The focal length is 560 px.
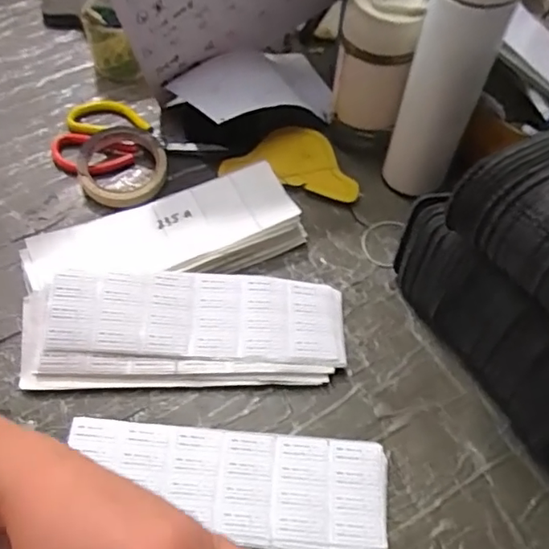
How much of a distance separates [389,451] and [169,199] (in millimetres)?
317

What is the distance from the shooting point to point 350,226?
0.589 meters

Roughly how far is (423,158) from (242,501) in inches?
15.15

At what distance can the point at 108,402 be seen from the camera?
1.508 feet

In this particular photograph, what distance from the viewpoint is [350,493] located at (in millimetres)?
425

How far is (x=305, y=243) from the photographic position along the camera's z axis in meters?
0.573

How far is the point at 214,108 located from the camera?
1.883ft

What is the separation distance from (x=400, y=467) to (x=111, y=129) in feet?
1.533

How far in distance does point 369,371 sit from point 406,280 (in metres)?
0.095

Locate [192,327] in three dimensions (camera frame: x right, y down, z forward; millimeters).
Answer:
(-73, 47, 488)

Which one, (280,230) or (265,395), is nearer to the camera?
(265,395)

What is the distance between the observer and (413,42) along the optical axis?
0.550 meters

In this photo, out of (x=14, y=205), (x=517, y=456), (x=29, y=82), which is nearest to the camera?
(x=517, y=456)

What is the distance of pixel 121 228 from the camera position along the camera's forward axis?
0.538 meters

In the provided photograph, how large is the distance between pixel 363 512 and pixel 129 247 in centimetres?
31.0

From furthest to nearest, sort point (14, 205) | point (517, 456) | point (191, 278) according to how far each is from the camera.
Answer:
point (14, 205), point (191, 278), point (517, 456)

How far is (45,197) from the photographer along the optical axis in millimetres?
595

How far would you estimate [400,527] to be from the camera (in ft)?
1.358

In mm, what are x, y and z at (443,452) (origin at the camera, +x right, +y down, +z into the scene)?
(137, 146, 452)

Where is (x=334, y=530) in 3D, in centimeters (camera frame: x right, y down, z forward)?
(4.6, 19.4, 40.7)

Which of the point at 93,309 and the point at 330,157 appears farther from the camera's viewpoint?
the point at 330,157

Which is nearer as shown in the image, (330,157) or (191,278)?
(191,278)
